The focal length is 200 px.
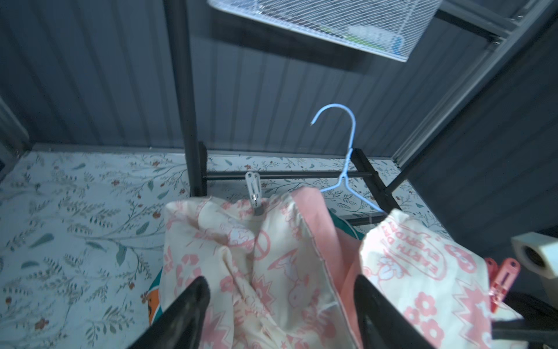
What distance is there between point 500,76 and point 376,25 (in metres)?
0.25

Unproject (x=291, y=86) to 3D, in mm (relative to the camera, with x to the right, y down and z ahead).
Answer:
(33, -221, 524)

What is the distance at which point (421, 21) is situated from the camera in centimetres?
36.4

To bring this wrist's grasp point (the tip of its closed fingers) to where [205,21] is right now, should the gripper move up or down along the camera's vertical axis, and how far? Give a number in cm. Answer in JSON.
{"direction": "up", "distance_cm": 33.3}

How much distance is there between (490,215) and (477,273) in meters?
0.59

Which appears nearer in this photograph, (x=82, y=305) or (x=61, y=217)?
(x=82, y=305)

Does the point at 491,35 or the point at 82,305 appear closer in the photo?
the point at 82,305

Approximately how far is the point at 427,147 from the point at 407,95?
0.23 m

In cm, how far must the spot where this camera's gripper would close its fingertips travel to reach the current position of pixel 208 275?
12.4

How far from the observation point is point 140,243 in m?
0.38

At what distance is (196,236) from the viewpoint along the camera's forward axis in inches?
8.39

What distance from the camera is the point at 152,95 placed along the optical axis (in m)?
0.46

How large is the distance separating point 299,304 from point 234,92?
0.47 meters

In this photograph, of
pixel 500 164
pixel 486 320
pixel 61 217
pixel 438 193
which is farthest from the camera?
pixel 438 193

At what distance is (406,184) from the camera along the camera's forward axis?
2.410 feet

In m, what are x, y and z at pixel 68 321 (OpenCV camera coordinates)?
(-0.316, 0.206, 0.292)

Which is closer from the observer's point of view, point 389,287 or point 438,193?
point 389,287

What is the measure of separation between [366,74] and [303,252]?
1.751ft

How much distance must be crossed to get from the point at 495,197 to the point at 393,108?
1.229 feet

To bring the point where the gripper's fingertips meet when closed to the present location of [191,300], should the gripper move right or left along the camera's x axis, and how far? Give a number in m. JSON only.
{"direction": "left", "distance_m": 0.035}

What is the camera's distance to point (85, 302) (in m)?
0.31

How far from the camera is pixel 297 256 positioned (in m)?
0.20

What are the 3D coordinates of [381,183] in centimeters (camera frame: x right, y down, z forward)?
(33.7, 2.7, 64.1)

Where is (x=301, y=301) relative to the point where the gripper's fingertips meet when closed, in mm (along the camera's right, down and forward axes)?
(20, 57, 81)

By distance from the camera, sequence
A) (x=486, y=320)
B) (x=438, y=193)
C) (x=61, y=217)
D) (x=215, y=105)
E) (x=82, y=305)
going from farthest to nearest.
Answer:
(x=438, y=193), (x=215, y=105), (x=61, y=217), (x=82, y=305), (x=486, y=320)

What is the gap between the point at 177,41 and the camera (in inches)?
8.23

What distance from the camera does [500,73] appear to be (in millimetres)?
369
